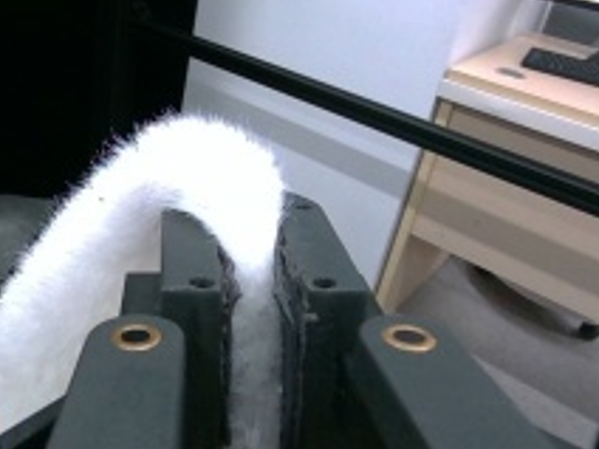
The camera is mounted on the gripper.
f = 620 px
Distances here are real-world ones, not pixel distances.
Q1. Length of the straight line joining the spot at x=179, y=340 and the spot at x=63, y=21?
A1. It comes to 168 centimetres.

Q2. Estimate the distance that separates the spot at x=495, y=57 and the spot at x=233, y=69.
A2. I'd say 61 centimetres.

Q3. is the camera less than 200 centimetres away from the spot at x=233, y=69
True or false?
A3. True

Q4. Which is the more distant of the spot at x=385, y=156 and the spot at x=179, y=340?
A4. Probably the spot at x=385, y=156.

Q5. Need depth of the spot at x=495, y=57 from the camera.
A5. The camera is 148 centimetres from the spot at x=495, y=57.

